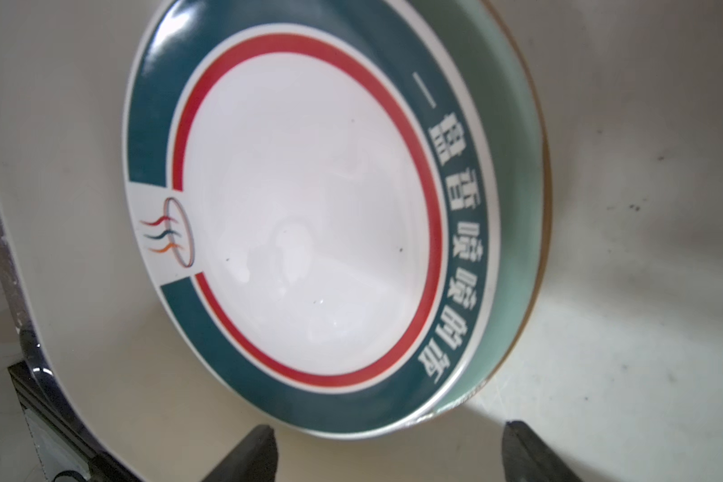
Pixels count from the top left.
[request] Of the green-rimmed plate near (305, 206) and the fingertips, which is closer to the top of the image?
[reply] the green-rimmed plate near (305, 206)
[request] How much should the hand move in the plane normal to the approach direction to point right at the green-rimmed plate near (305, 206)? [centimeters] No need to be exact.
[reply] 4 left / 5 up
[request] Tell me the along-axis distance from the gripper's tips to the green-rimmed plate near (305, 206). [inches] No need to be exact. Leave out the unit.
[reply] 3
